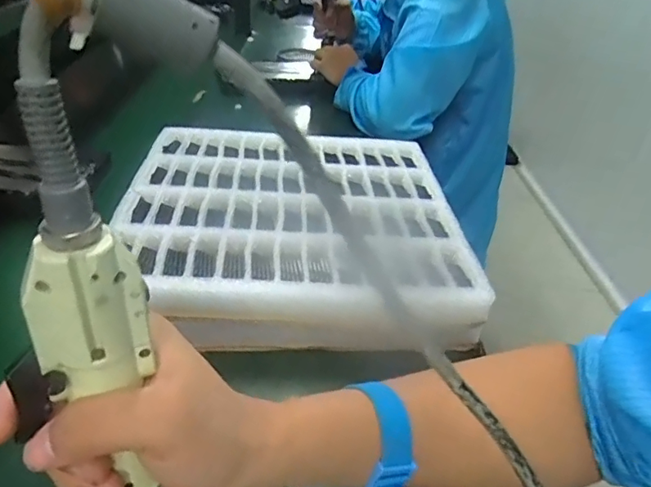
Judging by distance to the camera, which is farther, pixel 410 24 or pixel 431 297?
pixel 410 24

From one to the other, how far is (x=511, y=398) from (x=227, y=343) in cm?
22.5

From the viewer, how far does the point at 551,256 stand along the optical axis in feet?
6.173

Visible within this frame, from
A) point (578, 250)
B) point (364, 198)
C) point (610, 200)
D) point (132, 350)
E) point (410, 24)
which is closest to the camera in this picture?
point (132, 350)

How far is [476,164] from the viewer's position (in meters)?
1.009

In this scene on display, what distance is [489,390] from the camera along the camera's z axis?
369mm

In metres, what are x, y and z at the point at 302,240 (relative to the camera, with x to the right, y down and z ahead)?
(-0.022, -0.003, 0.489)

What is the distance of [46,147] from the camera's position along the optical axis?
0.558 ft

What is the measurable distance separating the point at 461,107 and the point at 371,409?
2.415 feet

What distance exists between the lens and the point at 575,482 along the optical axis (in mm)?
346

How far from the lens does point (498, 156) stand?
1014 mm

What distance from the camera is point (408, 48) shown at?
77.3 centimetres

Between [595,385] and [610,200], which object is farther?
[610,200]

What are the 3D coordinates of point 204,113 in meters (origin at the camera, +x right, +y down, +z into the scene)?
(-0.215, -0.232, 0.926)

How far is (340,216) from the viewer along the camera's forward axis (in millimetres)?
526

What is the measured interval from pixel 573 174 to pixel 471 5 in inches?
59.02

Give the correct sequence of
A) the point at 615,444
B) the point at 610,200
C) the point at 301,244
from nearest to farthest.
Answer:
1. the point at 615,444
2. the point at 301,244
3. the point at 610,200

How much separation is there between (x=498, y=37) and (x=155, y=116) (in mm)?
597

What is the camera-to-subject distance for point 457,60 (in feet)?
2.692

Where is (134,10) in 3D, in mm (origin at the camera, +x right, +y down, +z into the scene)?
(-57, -70, 156)

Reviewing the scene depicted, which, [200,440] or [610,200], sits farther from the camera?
[610,200]

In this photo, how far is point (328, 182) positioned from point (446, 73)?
372 millimetres

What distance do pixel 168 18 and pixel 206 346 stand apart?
319 millimetres
